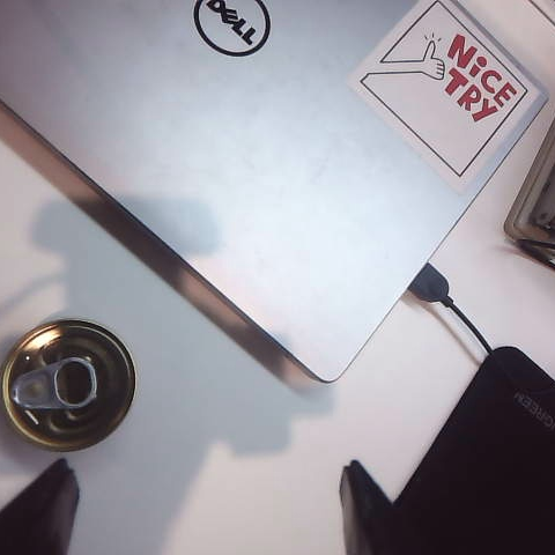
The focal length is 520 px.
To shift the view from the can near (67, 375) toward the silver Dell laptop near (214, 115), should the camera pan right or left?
right

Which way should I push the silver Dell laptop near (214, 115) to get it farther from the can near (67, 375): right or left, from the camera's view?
right

